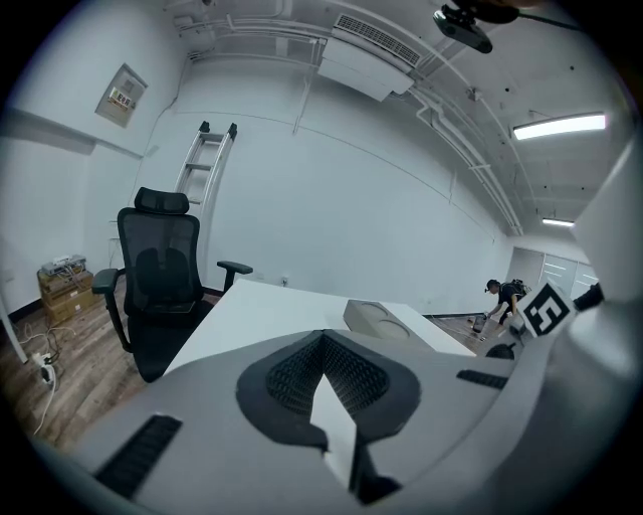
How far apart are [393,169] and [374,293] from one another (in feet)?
5.608

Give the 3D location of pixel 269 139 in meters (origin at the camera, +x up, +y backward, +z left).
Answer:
(1.305, -1.399, 0.579)

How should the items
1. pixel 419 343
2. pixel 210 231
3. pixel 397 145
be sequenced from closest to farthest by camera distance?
1. pixel 419 343
2. pixel 210 231
3. pixel 397 145

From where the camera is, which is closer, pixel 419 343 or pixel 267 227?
pixel 419 343

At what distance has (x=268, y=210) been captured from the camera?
61.11 inches

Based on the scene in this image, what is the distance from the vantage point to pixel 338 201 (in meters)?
1.680

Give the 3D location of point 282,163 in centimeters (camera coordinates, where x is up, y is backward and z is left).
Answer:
(101.6, -148.4, 42.5)

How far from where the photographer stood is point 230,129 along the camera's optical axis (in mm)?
1151

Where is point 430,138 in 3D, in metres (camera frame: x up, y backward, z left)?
(1.941, -1.797, -1.786)

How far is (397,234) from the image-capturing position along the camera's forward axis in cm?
192.5

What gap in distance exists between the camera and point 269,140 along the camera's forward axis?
4.602 feet

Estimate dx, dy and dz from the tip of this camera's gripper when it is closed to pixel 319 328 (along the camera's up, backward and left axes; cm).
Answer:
(-13.8, -26.9, 1.3)

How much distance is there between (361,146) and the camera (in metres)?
1.619

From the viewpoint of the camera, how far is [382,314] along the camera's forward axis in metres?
0.392

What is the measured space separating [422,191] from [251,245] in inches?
96.18

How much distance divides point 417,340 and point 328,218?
5.054ft

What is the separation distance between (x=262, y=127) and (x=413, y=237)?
241.6 cm

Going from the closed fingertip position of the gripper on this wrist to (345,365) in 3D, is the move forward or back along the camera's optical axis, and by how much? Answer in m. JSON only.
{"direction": "back", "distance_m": 0.030}

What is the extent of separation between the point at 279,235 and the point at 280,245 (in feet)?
0.368

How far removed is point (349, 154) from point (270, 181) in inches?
38.46

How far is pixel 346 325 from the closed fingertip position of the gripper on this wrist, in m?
0.351

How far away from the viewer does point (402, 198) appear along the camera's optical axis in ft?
6.081

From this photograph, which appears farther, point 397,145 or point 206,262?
point 397,145

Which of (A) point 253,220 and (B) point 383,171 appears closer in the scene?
(A) point 253,220

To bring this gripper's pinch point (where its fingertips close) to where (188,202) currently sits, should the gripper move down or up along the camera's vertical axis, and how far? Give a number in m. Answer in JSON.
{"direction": "up", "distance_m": 0.411}

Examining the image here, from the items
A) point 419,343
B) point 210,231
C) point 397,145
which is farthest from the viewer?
point 397,145

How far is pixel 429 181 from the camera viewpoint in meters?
1.916
